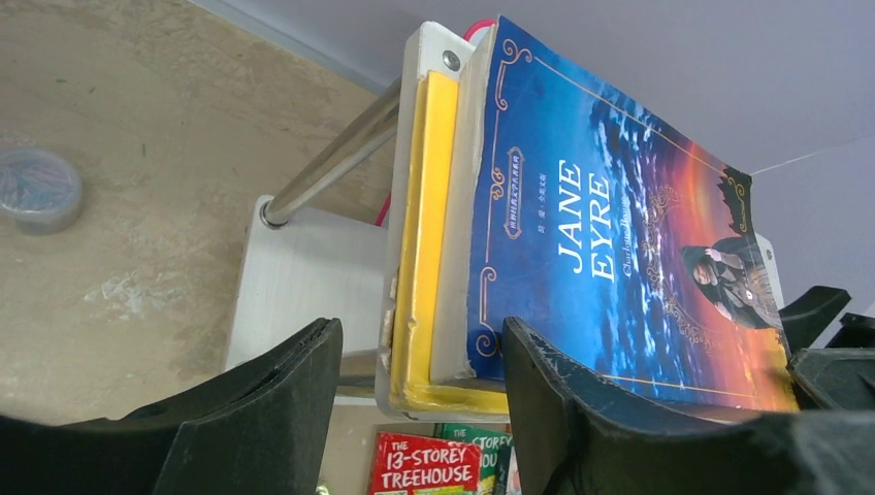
To crop the chrome leg at pixel (371, 129) out of the photo while keeping the yellow book at pixel (414, 396), which edge should you trim from: top or bottom?
=> top
Reading the picture as a north-up map, is the chrome leg at pixel (371, 129) further north than the yellow book at pixel (414, 396)?
=> yes
